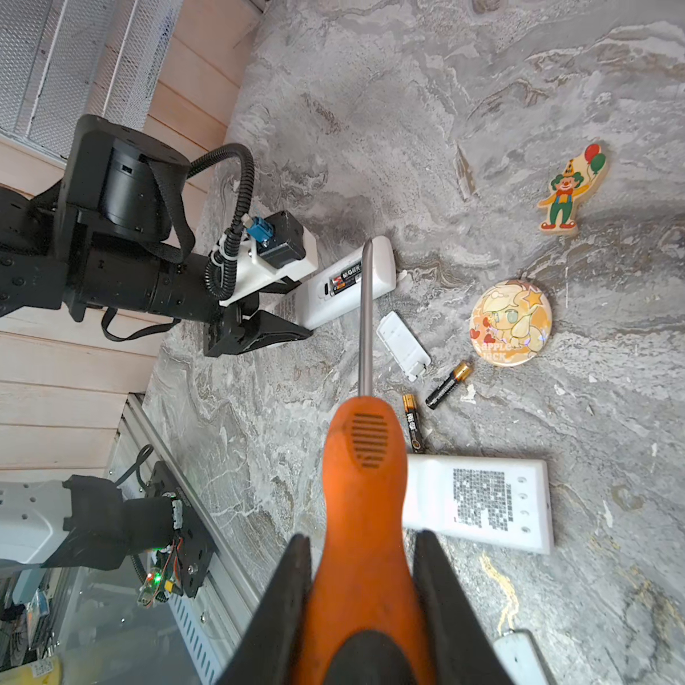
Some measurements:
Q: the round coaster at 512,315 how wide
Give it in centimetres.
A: 5.4
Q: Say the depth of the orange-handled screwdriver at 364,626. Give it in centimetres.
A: 6.6
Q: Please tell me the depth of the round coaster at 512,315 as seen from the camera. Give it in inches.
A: 10.3
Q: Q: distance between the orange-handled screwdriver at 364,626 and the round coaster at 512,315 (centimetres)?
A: 23.1
